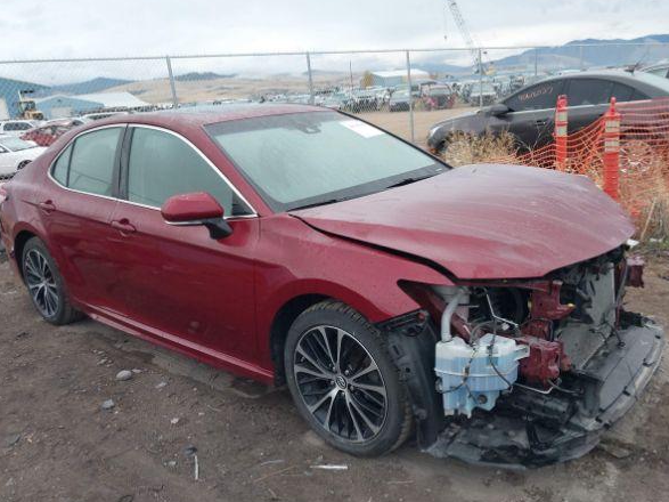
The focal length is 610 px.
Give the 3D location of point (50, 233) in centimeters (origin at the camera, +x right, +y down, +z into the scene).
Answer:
(-206, -13, 444)

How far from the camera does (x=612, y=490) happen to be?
2543 mm

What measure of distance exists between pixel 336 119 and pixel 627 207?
3543 mm

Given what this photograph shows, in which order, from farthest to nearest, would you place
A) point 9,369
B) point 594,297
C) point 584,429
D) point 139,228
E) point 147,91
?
point 147,91
point 9,369
point 139,228
point 594,297
point 584,429

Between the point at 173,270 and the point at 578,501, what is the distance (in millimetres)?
2319

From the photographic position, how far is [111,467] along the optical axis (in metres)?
3.04

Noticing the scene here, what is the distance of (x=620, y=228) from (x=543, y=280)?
75 centimetres

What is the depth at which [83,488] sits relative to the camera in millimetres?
2885

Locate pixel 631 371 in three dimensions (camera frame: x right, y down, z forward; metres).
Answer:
(1.41, 0.57, 2.85)

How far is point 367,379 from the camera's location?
9.08 feet

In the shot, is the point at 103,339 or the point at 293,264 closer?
the point at 293,264

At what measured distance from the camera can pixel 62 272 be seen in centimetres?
452

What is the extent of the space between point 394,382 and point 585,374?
0.81m

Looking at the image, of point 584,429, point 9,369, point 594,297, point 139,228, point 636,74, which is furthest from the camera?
point 636,74

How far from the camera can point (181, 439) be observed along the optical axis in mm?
3241

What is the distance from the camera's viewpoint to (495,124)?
30.0 feet

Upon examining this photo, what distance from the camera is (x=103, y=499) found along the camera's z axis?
9.18ft

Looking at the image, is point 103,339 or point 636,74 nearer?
point 103,339

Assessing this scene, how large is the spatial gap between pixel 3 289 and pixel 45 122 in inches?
691

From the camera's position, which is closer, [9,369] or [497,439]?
[497,439]

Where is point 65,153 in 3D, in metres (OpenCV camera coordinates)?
(-2.00, -0.72, 4.54)

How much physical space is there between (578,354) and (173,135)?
2499 millimetres

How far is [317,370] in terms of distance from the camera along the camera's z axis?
9.67 feet
